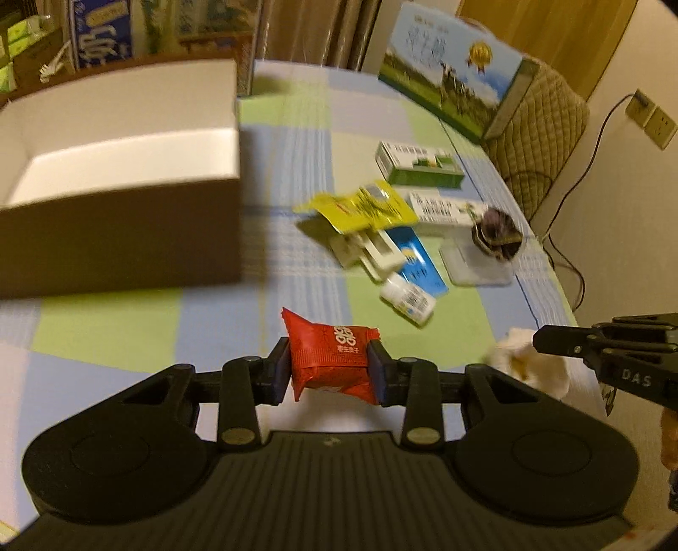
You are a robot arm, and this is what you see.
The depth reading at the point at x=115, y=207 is 6.3 inches.
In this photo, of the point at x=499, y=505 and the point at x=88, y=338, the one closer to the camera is the point at x=499, y=505.
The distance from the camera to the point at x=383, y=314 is 11.1 inches.
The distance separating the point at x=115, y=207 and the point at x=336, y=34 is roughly 57.3 inches.
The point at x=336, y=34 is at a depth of 46.1 inches.
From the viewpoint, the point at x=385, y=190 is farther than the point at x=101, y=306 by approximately 4.3 inches.
